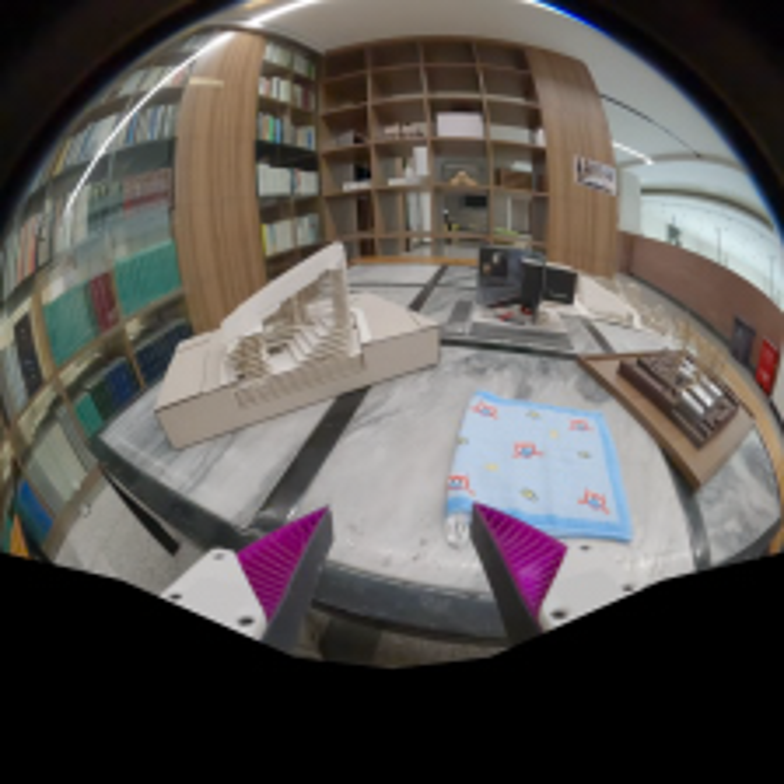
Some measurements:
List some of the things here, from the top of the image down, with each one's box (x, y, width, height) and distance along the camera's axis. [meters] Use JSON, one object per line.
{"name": "white architectural model", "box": [158, 245, 280, 203], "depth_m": 0.530}
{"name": "light blue cloth", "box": [448, 392, 186, 150], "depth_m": 0.360}

